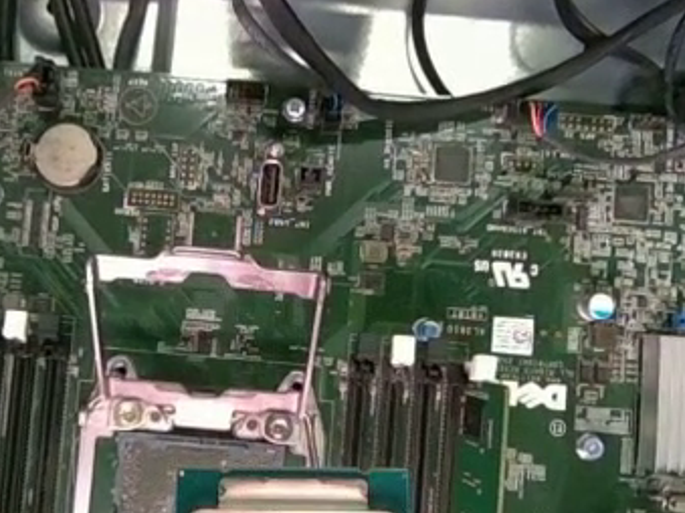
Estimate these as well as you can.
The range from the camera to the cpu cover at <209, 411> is 24.1 cm.
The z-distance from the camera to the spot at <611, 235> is 26.7 cm.
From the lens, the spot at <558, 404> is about 26.0 cm away.
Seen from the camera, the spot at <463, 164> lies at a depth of 26.3 cm.
